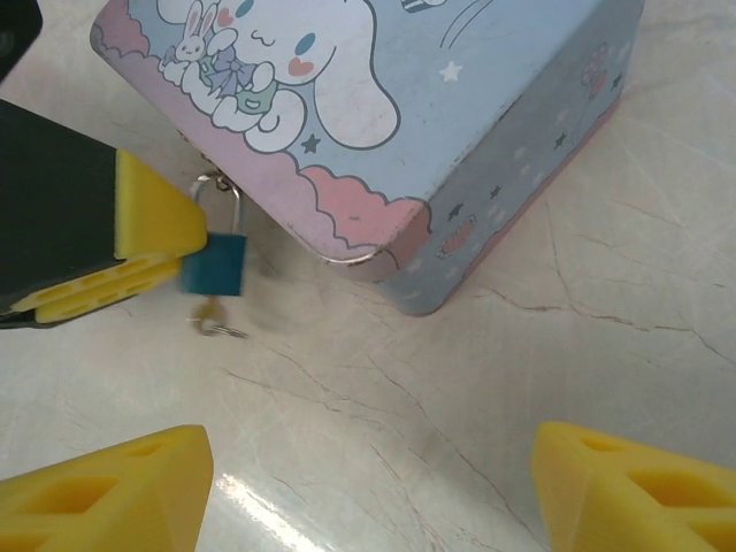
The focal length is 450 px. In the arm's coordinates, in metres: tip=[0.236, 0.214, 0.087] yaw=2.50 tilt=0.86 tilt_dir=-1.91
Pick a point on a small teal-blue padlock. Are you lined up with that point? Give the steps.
Small teal-blue padlock: at (213, 269)
Spot straight below the gripper: (440, 444)
Gap right in the picture: about -0.073 m
Gap up in the picture: about 0.061 m
Picture right, in the arm's axes = (cos(yaw), sin(yaw)) = (cos(2.50), sin(2.50)) = (-0.801, 0.598)
Picture up, in the arm's axes = (-sin(yaw), cos(yaw)) = (-0.598, -0.801)
Move = gap right * picture right + gap up * picture up = -0.073 * (-0.801, 0.598) + 0.061 * (-0.598, -0.801) = (0.022, -0.093) m
Goal = tip + move = (0.236, 0.214) + (0.022, -0.093) = (0.258, 0.121) m
Distance to move = sqrt(0.022^2 + (-0.093)^2) = 0.096 m
Lined up (within 0.02 m)? 0.096 >= 0.02, so no
